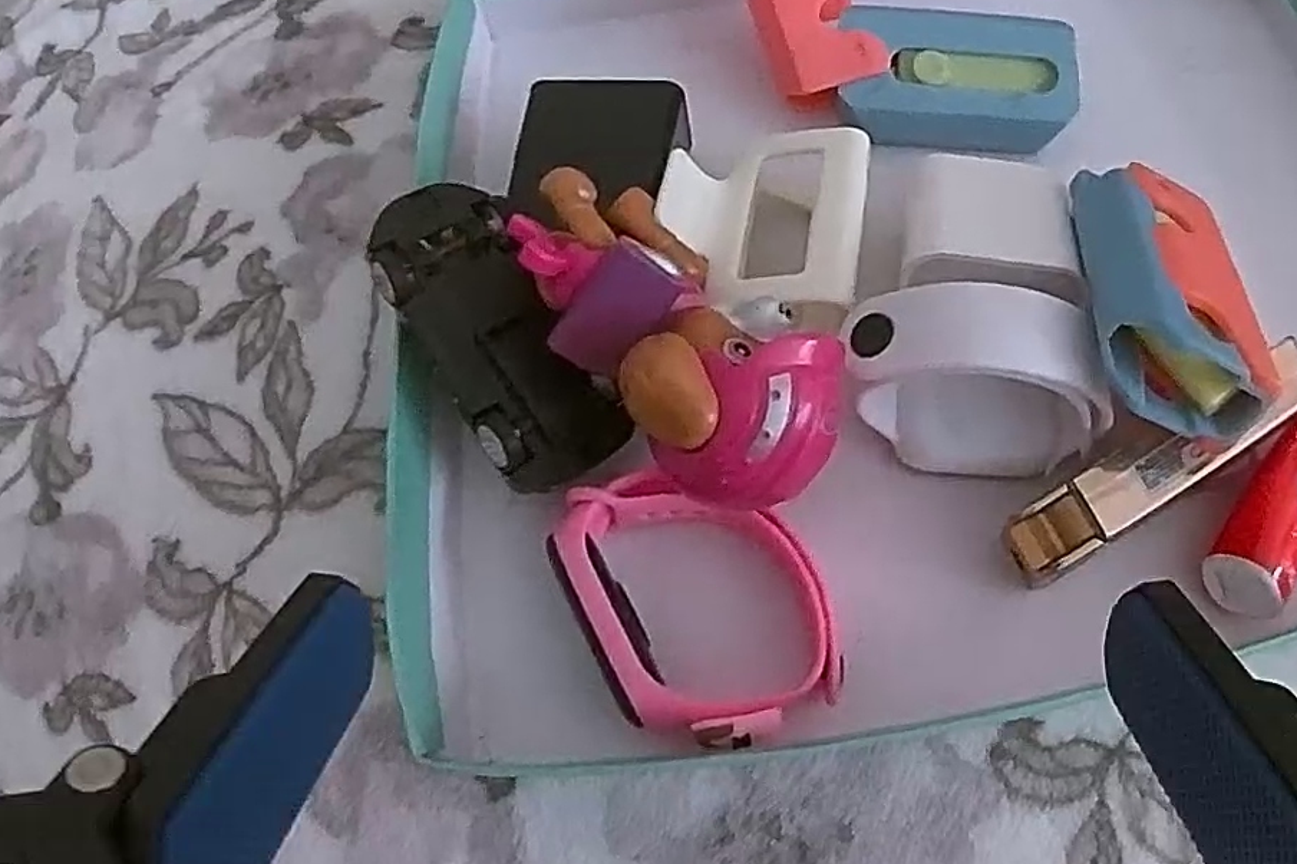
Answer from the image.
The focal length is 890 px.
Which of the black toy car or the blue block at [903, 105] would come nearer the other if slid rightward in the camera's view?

the black toy car

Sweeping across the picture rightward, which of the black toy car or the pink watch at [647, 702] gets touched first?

the black toy car

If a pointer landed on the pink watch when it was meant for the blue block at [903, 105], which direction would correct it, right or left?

right

